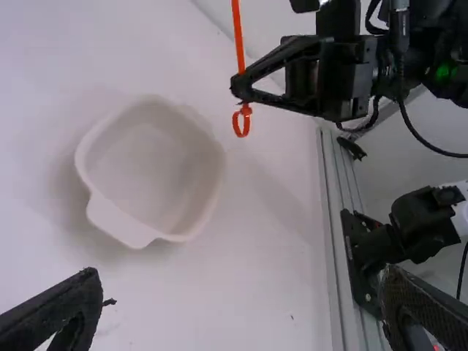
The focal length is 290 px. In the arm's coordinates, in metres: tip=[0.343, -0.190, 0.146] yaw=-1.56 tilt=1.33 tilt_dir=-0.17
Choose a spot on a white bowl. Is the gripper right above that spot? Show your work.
White bowl: at (150, 166)
Spot straight below the gripper: below the image
Offset right in the image ≈ -0.007 m
Offset up in the image ≈ 0.216 m
Image right, in the arm's axes = (cos(yaw), sin(yaw)) = (cos(-1.56), sin(-1.56)) = (0.011, -1.000)
Image up, in the arm's axes = (-sin(yaw), cos(yaw)) = (1.000, 0.011)
Move = offset right × image right + offset up × image up = -0.007 × (0.011, -1.000) + 0.216 × (1.000, 0.011) = (0.216, 0.009) m
Goal = tip + move = (0.343, -0.190) + (0.216, 0.009) = (0.559, -0.181) m
Distance to move = √(0.216² + 0.009²) = 0.216 m
Lined up (within 0.02 m)? 0.216 ≥ 0.02, so no
